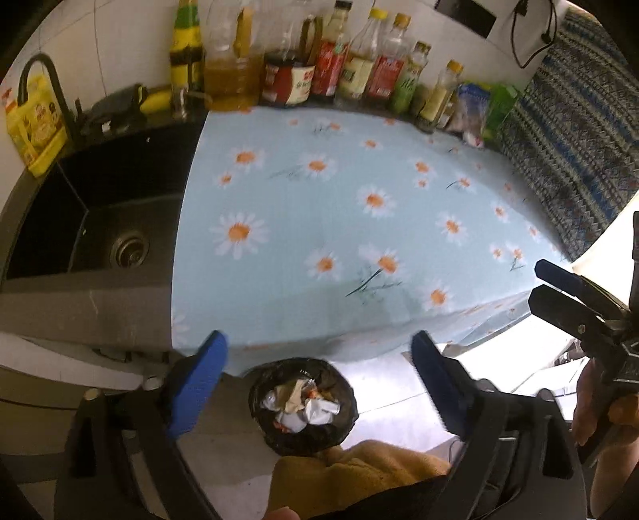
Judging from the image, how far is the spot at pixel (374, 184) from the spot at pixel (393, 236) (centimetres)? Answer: ~9.3 cm
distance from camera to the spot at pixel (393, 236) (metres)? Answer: ~0.303 m
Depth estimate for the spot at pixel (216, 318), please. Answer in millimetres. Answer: ~216 mm
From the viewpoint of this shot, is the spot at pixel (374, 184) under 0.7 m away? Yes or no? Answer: Yes
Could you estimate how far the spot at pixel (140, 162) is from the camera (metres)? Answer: ~0.379 m
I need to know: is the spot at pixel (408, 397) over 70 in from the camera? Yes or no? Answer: No
